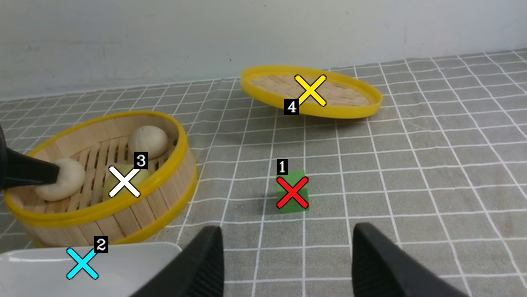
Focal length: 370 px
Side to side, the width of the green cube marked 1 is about 34 millimetres.
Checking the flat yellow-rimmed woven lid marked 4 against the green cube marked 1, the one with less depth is the green cube.
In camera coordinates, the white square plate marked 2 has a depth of 397 millimetres.
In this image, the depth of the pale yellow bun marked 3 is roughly 422 millimetres.
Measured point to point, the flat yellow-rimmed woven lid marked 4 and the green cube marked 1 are 272 millimetres apart.
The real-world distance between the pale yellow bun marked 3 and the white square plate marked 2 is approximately 95 millimetres.
